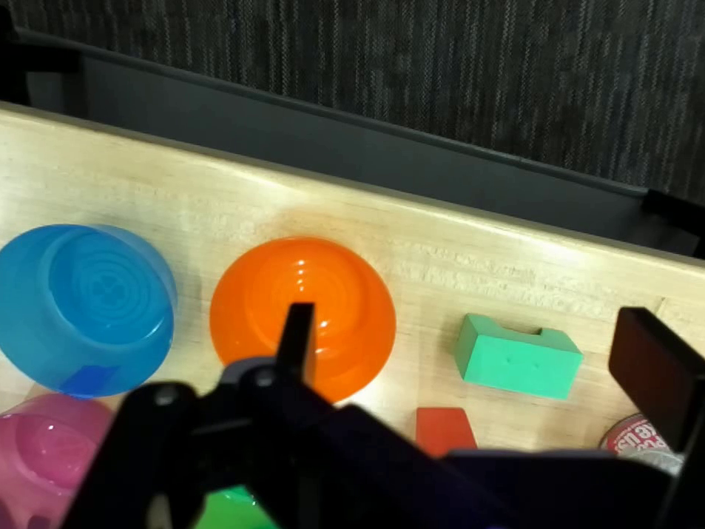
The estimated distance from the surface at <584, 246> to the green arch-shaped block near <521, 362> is 0.094 metres.
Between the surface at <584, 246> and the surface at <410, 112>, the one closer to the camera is the surface at <584, 246>.
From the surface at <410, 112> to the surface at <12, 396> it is 1.134 metres.
